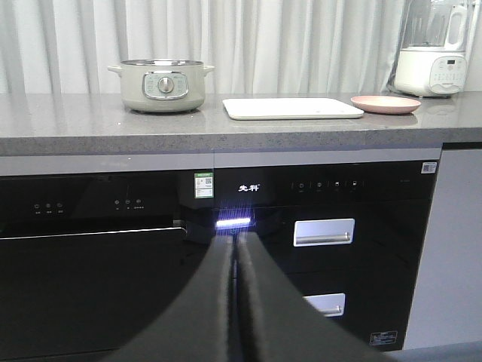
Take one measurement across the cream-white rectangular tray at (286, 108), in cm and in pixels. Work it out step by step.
True size ≈ 38.2 cm
Endpoints: (226, 108), (358, 108)
Size in pixels = 358 − 226 = 132 px
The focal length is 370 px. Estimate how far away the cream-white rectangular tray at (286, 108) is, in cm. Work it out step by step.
Depth = focal length × true size ÷ size in pixels = 370 × 38.2 ÷ 132 = 107.1 cm
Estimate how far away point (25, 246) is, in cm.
87.8
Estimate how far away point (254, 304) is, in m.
0.079
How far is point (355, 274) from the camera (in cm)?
105.4
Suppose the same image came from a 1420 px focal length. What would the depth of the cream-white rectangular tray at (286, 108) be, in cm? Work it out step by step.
Depth = focal length × true size ÷ size in pixels = 1420 × 38.2 ÷ 132 = 410.9 cm
